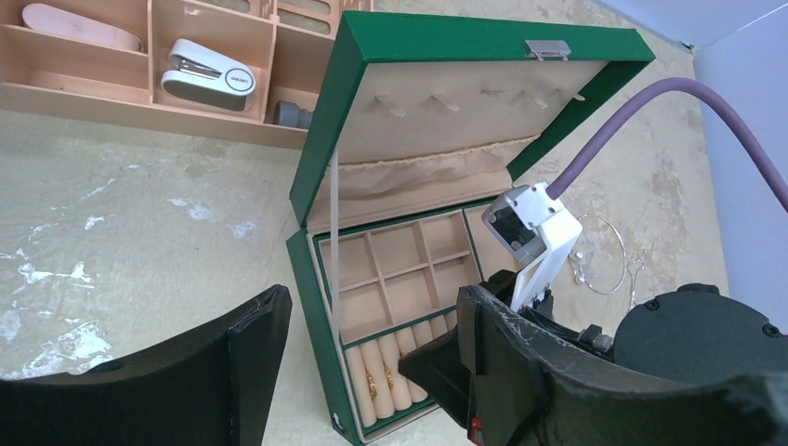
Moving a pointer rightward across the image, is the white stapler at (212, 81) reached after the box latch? No
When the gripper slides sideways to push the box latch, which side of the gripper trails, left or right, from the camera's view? Left
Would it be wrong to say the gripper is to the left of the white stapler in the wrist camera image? Yes
